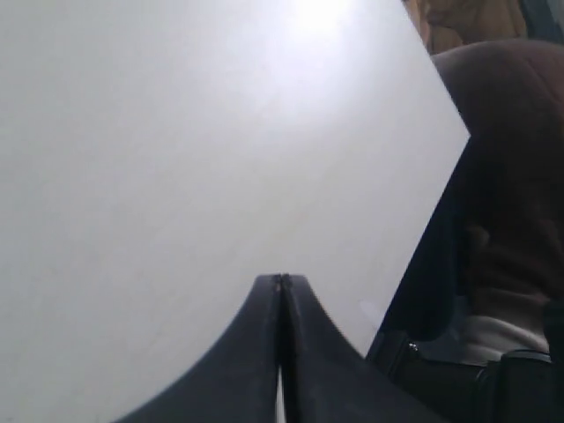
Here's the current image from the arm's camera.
Operator: Measure the point at 42,275 to the point at 25,26, straight line. Use m. Roughly is fine. Number only.
Robot: 0.17
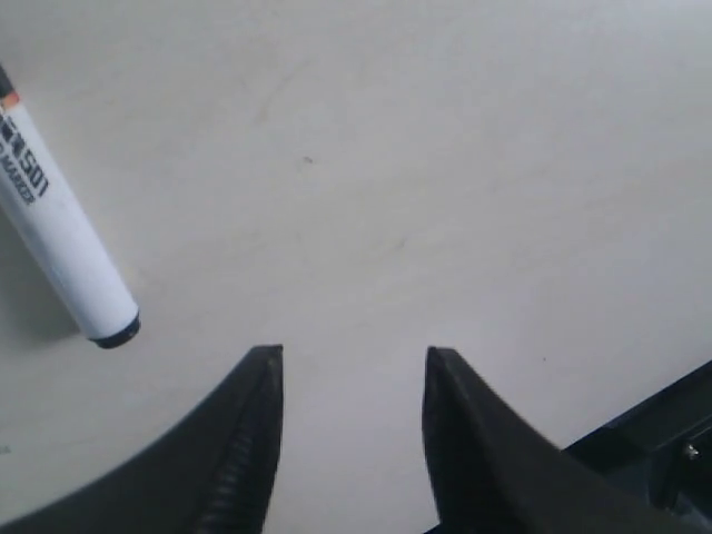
Operator: Measure the point at 194,445 to the point at 345,484, straight line. Use m. Roughly is fine. Number only.
Robot: 0.19
